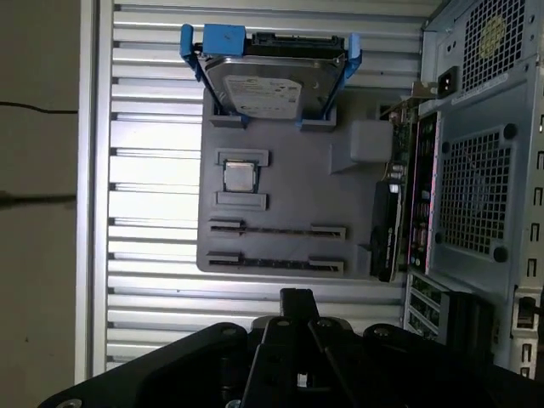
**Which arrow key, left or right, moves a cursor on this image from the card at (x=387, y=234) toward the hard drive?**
left

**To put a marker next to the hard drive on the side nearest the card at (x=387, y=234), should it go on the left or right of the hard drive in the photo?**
right

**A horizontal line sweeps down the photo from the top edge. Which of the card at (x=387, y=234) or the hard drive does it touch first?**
the hard drive

